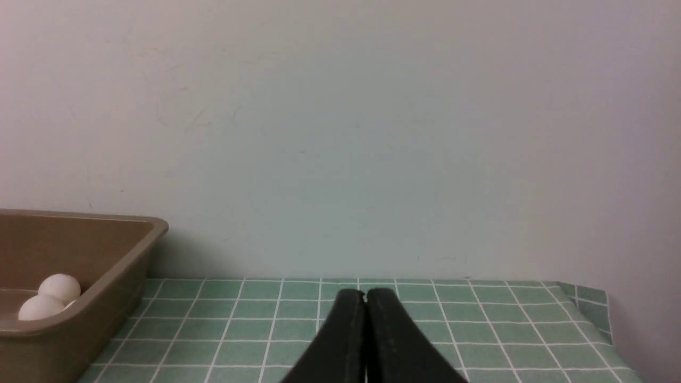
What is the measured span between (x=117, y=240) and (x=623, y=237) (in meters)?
0.60

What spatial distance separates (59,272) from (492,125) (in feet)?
1.70

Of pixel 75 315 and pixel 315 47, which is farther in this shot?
pixel 315 47

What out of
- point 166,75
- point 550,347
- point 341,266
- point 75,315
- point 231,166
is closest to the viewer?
point 75,315

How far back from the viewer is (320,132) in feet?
1.79

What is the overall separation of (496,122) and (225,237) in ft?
1.14

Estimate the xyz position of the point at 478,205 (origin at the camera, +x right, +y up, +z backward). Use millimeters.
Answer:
(153, -7, -581)

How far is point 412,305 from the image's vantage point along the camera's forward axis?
1.819 feet

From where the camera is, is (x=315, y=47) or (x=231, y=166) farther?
(x=231, y=166)

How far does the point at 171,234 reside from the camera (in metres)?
0.59

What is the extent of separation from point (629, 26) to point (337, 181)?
1.154 feet

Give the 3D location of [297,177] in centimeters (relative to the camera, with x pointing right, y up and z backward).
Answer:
(-6.3, 2.6, -56.5)

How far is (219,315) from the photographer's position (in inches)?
20.75

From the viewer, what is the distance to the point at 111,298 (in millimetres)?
452

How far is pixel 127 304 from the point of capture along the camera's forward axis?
502mm

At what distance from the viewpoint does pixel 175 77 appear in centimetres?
52.2

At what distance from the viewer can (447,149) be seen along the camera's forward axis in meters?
0.56

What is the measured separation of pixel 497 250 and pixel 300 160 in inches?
10.53

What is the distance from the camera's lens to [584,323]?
527 millimetres

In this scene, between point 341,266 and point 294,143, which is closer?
point 294,143

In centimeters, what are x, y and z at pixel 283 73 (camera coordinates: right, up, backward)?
(-7.3, 13.7, -52.2)

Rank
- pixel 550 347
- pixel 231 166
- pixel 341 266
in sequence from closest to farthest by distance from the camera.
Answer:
pixel 550 347 → pixel 231 166 → pixel 341 266

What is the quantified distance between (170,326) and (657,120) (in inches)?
22.78
